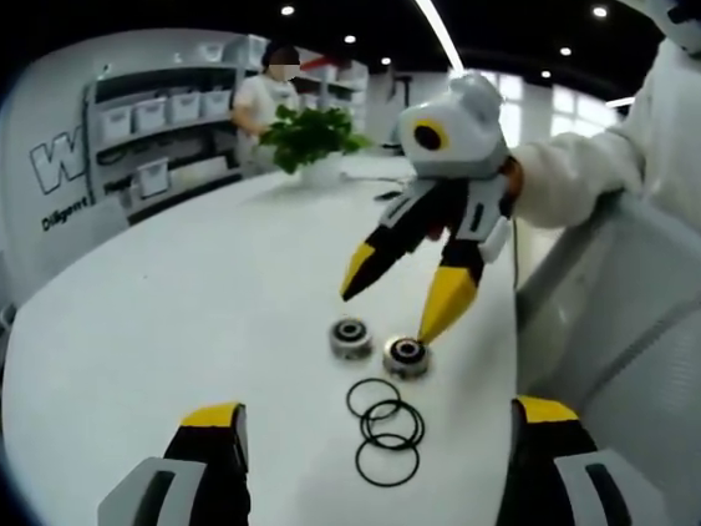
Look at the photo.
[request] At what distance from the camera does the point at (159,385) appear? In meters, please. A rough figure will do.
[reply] 0.20 meters
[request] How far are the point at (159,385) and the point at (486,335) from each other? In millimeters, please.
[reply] 348 millimeters
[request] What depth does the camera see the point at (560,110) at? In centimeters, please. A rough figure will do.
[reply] 312 centimeters
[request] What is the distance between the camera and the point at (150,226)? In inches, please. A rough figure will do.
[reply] 28 inches
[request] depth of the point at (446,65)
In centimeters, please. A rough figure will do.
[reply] 381 centimeters
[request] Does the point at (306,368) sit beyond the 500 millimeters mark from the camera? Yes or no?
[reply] no
